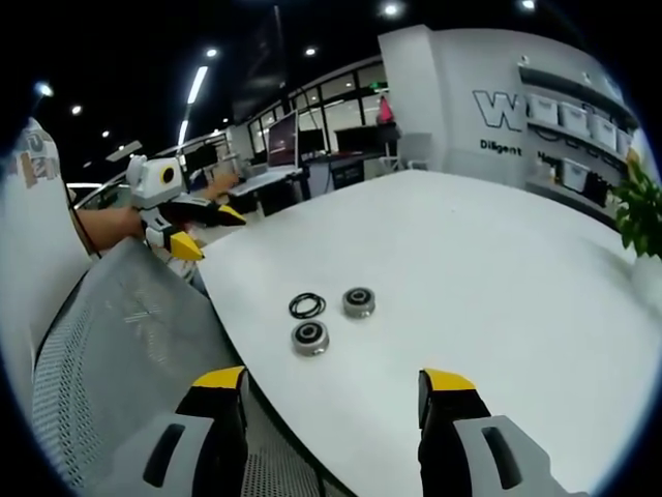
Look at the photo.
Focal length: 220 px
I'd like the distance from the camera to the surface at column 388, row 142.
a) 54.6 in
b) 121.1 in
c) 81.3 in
c
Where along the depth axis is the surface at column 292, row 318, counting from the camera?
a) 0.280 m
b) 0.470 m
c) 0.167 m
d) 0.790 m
a
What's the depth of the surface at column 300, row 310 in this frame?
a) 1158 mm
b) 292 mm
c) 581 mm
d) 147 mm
b
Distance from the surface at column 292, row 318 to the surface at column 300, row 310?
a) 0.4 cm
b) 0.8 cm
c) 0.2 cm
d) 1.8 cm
d
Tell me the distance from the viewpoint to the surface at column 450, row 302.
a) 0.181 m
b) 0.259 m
b
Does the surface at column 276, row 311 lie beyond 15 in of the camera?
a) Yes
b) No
b
